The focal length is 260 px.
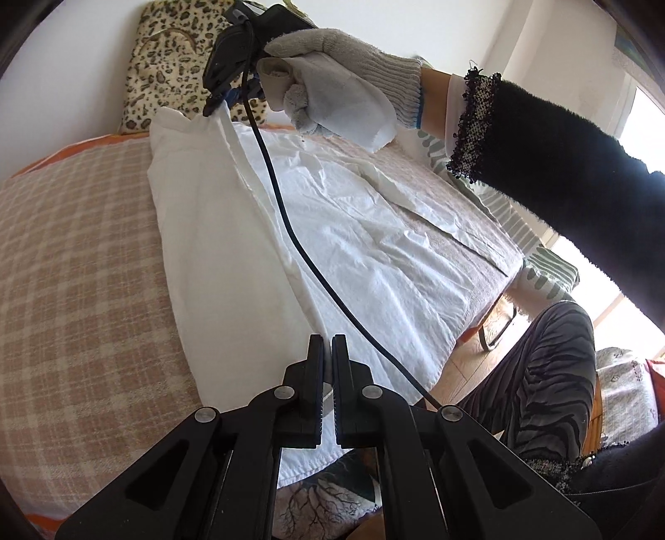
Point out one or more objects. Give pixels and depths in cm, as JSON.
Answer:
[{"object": "white shirt", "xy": [353, 233], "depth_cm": 30.4}]

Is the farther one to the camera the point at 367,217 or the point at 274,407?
the point at 367,217

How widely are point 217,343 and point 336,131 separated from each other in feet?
0.562

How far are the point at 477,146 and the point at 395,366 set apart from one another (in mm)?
178

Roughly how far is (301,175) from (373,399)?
13.44 inches

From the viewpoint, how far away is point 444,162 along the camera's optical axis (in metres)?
0.735

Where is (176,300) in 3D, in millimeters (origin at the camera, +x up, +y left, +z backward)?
(-19, 116, -172)

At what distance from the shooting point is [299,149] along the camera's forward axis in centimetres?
46.1

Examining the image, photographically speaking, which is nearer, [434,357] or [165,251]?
[165,251]

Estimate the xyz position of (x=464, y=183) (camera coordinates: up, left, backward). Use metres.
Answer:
(0.301, -0.444, -0.706)

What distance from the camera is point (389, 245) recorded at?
12.12 inches

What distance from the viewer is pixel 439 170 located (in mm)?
758

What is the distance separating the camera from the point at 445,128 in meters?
0.146

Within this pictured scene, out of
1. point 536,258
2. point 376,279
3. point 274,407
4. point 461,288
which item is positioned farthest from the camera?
point 536,258

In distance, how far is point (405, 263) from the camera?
294 mm

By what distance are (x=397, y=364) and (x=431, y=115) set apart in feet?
0.651

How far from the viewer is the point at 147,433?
0.346 ft

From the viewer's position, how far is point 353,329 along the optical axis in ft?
0.677
